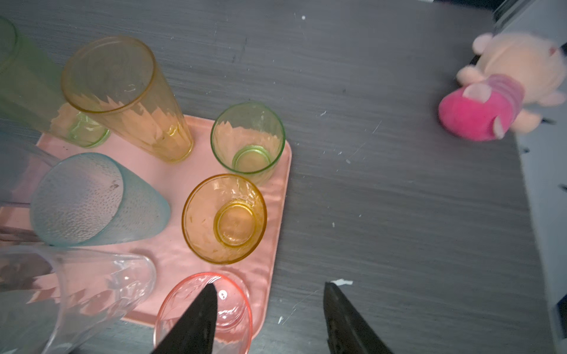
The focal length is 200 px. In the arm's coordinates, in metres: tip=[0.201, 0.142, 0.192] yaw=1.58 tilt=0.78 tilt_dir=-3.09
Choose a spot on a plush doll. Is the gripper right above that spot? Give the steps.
Plush doll: pixel (503, 78)
Spot straight below the gripper: (273, 263)
Error right in the image ≈ 0.337 m
Error up in the image ≈ 0.238 m
Image right, in the arm's axes = (cos(yaw), sin(yaw)) = (cos(1.58), sin(1.58)) = (-0.009, 1.000)
Image up, in the arm's axes = (-sin(yaw), cos(yaw)) = (-1.000, -0.009)
Move = error right · image right + error up · image up = 0.337 · (-0.009, 1.000) + 0.238 · (-1.000, -0.009) = (-0.241, 0.335) m
Target = tip + move = (0.201, 0.142) + (-0.241, 0.335) = (-0.040, 0.477) m
Length of the move = √((-0.241)² + 0.335²) = 0.413 m
Lined up (within 0.02 m)? 0.413 ≥ 0.02, so no
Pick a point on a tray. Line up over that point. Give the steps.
Tray: pixel (174, 180)
Spot straight below the gripper: (273, 263)
Error right in the image ≈ -0.149 m
Error up in the image ≈ 0.111 m
Image right, in the arm's axes = (cos(yaw), sin(yaw)) = (cos(1.58), sin(1.58)) = (-0.009, 1.000)
Image up, in the arm's axes = (-sin(yaw), cos(yaw)) = (-1.000, -0.009)
Move = error right · image right + error up · image up = -0.149 · (-0.009, 1.000) + 0.111 · (-1.000, -0.009) = (-0.110, -0.150) m
Target = tip + move = (0.201, 0.142) + (-0.110, -0.150) = (0.091, -0.008) m
Length of the move = √((-0.110)² + (-0.150)²) = 0.186 m
Lined up to begin with (within 0.02 m)? 0.186 ≥ 0.02, so no
